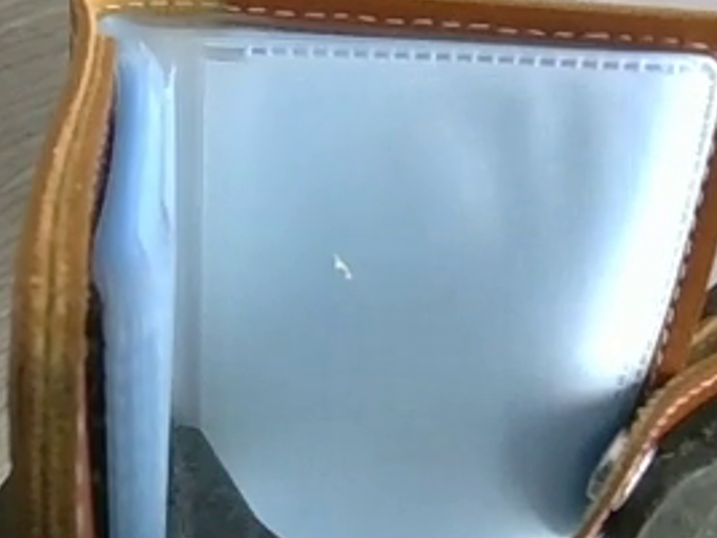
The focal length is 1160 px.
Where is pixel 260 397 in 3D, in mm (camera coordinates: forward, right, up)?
(130, -11, -14)

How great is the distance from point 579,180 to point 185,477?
0.052 m

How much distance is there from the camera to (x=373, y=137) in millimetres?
121

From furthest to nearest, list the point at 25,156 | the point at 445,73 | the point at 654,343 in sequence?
1. the point at 25,156
2. the point at 654,343
3. the point at 445,73

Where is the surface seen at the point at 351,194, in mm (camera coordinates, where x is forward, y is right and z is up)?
(122, -1, 8)

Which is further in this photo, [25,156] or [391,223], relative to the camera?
[25,156]

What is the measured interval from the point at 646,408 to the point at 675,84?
1.69 inches

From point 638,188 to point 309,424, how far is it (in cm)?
4.4

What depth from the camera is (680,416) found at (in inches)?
6.02

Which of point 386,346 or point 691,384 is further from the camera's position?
point 691,384

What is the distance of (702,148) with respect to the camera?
0.430 ft

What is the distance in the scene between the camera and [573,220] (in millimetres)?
130

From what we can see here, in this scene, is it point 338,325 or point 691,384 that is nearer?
point 338,325

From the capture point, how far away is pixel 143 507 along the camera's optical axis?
74mm

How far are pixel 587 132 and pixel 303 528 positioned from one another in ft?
0.182

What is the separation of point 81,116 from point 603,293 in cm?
7.2

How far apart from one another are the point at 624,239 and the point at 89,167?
0.239ft

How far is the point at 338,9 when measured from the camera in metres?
0.118

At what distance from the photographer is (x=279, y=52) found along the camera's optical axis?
0.114 meters

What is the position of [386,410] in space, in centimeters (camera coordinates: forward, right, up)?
(13.5, 0.3, -1.6)

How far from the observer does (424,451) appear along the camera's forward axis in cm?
13.9

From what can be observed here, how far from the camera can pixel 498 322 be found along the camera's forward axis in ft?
0.439

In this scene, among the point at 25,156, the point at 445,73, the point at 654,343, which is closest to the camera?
the point at 445,73
